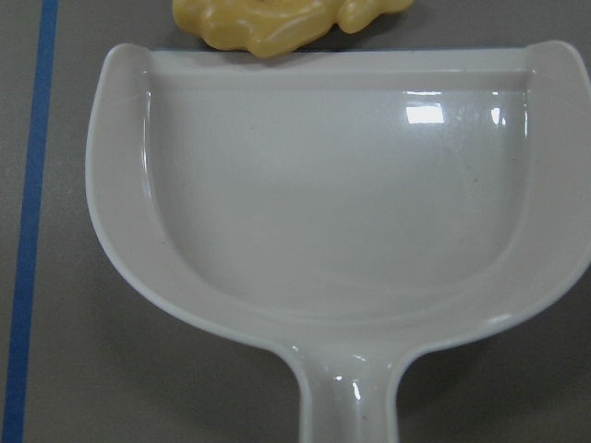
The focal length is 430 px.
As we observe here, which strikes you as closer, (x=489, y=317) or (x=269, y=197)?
(x=489, y=317)

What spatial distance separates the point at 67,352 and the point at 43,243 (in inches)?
2.29

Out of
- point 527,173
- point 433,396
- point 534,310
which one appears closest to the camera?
point 534,310

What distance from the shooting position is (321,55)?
0.802 ft

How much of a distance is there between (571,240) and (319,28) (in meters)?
0.16

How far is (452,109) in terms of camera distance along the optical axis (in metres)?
0.23

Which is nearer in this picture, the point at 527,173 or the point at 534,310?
the point at 534,310

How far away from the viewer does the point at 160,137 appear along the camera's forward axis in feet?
0.77

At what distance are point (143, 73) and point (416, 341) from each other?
19.9 centimetres

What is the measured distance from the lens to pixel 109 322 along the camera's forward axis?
21.2 centimetres

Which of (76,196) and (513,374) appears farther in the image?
(76,196)

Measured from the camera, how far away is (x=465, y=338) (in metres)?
0.14

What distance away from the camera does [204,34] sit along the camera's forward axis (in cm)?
23.3

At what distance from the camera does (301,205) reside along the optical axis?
22.3 centimetres

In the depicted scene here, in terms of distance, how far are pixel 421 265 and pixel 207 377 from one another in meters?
0.12

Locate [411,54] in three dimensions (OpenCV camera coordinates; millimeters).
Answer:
(65, -95, 242)

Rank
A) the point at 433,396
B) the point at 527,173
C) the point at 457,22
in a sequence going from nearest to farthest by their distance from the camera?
the point at 433,396, the point at 527,173, the point at 457,22

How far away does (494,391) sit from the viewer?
0.646 feet

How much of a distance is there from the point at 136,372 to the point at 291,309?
0.262 ft

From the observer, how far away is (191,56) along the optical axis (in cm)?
24.6

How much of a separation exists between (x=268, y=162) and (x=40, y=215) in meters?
0.12

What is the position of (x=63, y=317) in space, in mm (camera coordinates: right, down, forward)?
(-116, 46, 213)

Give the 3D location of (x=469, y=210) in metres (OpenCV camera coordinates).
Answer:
(0.088, -0.007, 0.218)
